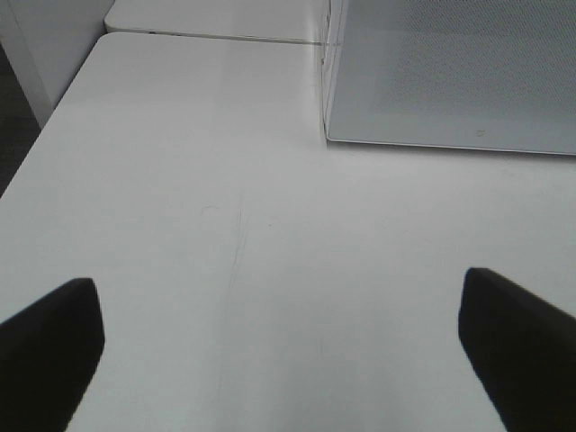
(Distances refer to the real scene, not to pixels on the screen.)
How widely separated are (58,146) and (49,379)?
491 millimetres

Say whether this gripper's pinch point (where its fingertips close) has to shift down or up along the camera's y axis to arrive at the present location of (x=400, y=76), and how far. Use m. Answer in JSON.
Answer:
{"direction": "up", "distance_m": 0.157}

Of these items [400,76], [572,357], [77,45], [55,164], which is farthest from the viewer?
[77,45]

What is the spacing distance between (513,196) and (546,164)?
3.13 inches

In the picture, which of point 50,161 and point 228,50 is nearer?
point 50,161

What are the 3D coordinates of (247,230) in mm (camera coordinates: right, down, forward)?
(-40, 35, 451)

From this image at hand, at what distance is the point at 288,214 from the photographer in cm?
46.8

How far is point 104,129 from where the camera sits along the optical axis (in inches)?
21.67

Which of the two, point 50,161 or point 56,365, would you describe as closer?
point 56,365

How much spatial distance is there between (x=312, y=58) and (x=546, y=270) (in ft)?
1.414

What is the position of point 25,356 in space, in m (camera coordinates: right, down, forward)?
(-0.051, 0.031, 0.088)

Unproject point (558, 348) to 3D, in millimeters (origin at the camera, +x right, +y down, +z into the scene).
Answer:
(51, 28, 84)

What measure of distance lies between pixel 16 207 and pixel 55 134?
11.7 cm

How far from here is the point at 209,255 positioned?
1.407ft

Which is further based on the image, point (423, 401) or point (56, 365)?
point (423, 401)

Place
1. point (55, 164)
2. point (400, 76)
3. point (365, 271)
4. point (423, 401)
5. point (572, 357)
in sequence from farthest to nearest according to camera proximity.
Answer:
point (55, 164)
point (400, 76)
point (365, 271)
point (423, 401)
point (572, 357)

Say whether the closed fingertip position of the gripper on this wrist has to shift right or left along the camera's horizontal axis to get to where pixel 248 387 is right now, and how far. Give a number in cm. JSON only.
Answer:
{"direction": "left", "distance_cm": 2.9}

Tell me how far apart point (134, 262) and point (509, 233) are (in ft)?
1.229

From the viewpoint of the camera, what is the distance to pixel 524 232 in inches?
18.12

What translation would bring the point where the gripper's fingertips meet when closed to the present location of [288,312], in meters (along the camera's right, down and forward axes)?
(0.002, 0.071, 0.270)

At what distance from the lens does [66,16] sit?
59.7cm

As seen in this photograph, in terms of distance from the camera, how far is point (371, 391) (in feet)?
1.141

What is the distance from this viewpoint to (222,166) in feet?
1.681

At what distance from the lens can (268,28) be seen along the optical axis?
74.0 centimetres

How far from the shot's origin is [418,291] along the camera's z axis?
0.410 meters

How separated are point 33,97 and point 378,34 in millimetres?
419

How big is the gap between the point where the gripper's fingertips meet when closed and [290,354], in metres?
0.263
